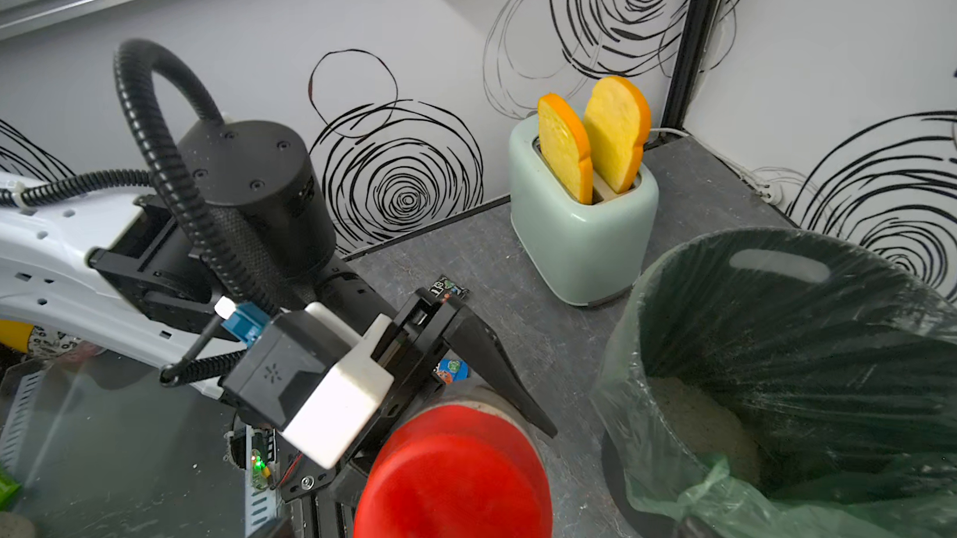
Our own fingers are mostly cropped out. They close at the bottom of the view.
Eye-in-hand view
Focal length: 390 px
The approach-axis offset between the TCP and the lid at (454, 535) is 0.005 m.
